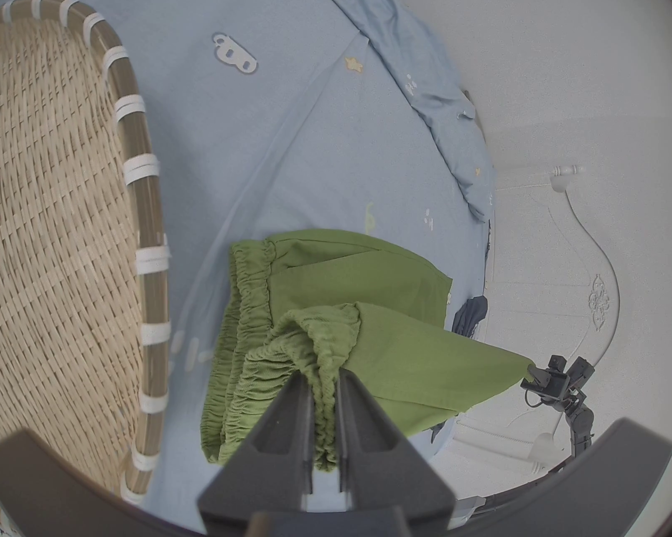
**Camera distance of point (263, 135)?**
It's about 15.7cm away.

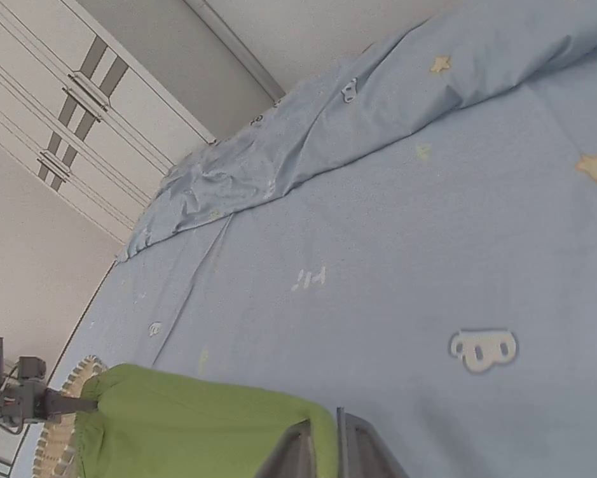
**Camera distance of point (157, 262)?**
It's about 89.2cm away.

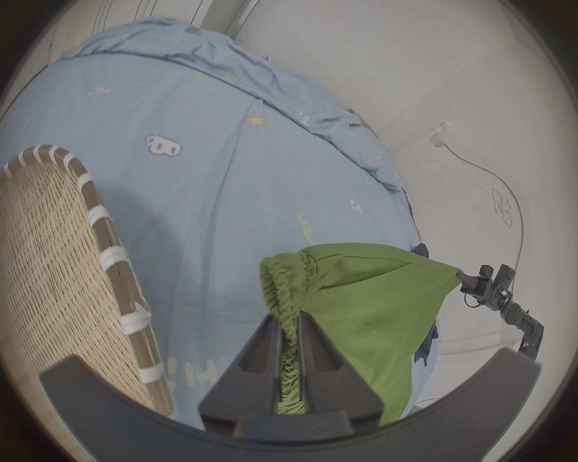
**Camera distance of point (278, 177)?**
It's about 24.7cm away.

